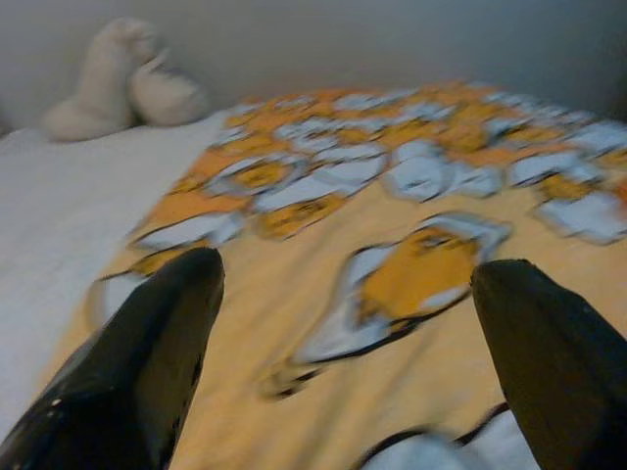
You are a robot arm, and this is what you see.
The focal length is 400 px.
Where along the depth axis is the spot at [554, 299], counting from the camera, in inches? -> 3.0 in.
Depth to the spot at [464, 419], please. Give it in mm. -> 272 mm.
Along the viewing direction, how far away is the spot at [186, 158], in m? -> 0.861 m.
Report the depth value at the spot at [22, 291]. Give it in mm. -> 477 mm.
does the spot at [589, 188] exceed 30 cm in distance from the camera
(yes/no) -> Yes.
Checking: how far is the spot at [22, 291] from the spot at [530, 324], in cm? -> 56.4 cm.
